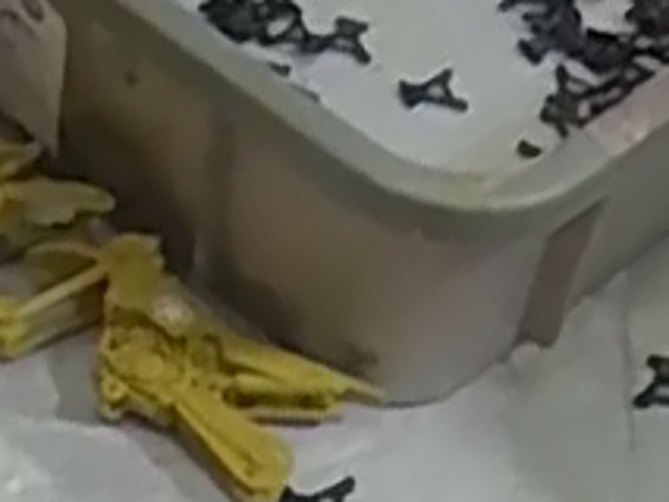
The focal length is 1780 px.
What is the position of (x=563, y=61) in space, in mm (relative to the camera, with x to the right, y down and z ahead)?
(80, -67, 634)

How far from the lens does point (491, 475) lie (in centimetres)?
50.4

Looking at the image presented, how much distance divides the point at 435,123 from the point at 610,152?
6.38 inches

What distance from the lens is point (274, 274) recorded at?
50.4 centimetres

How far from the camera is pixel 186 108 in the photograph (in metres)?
0.489

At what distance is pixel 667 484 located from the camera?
50.8 cm

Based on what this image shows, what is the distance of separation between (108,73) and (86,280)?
62 millimetres

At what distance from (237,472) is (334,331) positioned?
50mm

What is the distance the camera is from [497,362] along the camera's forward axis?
0.531 meters

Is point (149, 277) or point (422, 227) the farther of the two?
point (149, 277)

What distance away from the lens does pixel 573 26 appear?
65.0 cm

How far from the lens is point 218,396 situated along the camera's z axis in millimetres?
489

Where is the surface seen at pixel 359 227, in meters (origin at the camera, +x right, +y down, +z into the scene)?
(0.006, -0.006, 0.460)

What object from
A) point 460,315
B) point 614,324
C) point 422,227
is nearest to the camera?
point 422,227

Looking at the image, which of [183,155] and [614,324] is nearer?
[183,155]

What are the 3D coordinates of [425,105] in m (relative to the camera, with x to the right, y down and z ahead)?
(0.031, -0.050, 0.611)

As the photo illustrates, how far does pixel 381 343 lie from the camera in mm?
490

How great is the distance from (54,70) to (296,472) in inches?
5.55

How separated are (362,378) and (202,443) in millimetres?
49

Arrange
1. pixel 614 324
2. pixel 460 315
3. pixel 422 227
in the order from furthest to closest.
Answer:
1. pixel 614 324
2. pixel 460 315
3. pixel 422 227

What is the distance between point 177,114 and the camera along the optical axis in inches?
19.49

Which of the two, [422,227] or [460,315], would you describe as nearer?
[422,227]

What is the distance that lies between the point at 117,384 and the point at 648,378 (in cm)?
16.1
